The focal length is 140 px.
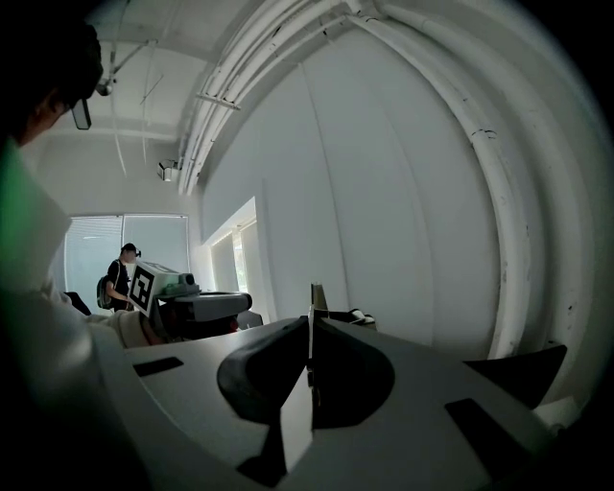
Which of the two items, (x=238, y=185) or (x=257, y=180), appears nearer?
(x=257, y=180)

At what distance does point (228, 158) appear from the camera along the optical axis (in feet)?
4.644

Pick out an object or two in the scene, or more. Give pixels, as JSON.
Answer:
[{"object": "strip", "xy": [318, 297]}, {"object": "person", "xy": [120, 273]}]

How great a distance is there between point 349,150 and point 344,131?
99mm

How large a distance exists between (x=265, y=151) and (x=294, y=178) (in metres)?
0.433

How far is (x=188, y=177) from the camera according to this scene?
1.903 meters

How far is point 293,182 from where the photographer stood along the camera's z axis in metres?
0.703

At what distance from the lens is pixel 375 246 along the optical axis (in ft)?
1.524

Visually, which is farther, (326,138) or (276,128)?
(276,128)

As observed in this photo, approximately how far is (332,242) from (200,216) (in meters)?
2.967

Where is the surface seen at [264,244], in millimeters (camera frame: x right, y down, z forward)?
(-271, -11, 848)

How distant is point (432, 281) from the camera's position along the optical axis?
349 mm

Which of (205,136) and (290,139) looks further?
(205,136)

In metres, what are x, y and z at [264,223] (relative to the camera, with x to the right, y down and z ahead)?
(-0.272, -0.133, 0.845)

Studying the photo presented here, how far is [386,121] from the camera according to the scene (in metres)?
0.393

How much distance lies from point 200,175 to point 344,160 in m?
3.228

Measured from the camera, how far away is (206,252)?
241.3 cm

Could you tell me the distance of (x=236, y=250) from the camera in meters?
1.538
